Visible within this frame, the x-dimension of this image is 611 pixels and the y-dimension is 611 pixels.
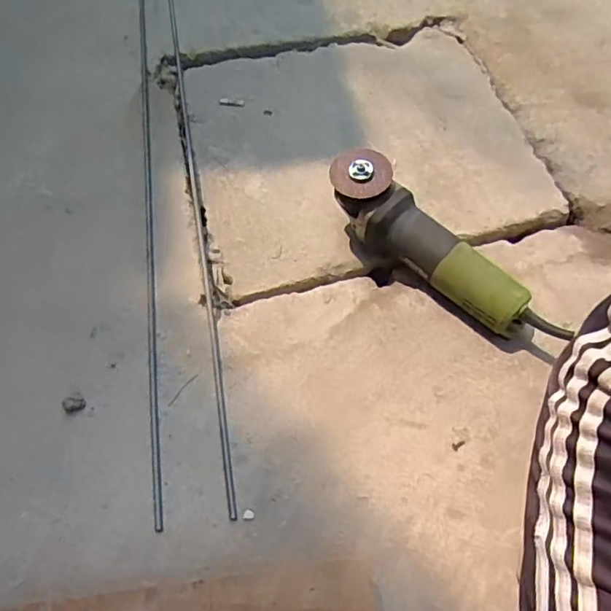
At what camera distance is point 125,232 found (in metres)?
0.72

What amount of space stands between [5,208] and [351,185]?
47.0cm

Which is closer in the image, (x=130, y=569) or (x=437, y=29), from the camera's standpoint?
(x=130, y=569)

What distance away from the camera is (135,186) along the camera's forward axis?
77.5 centimetres

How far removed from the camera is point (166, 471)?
0.56m

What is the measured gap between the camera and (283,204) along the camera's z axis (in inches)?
30.88

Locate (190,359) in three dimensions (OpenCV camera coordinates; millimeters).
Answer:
(-131, 62, 628)

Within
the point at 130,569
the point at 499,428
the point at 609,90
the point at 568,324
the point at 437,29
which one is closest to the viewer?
the point at 130,569

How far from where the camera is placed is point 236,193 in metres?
0.80

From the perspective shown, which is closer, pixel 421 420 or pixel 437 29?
pixel 421 420

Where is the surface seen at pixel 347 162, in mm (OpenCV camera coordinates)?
(51, -176, 674)

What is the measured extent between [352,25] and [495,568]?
0.94 meters

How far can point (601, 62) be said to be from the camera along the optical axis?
99.6 cm

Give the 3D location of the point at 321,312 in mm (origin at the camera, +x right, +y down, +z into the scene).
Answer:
(19, 8, 667)

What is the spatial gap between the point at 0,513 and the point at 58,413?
109 millimetres

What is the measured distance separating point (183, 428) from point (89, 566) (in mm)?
150

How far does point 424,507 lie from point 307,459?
124mm

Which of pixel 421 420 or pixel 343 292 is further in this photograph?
pixel 343 292

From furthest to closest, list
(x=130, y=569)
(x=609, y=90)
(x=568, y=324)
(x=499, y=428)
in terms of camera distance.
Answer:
(x=609, y=90)
(x=568, y=324)
(x=499, y=428)
(x=130, y=569)

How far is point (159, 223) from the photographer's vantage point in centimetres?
73.8

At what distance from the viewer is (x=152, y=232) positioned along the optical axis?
725 mm

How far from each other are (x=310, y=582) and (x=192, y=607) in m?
0.10

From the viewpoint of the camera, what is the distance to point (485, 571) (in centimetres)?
50.2
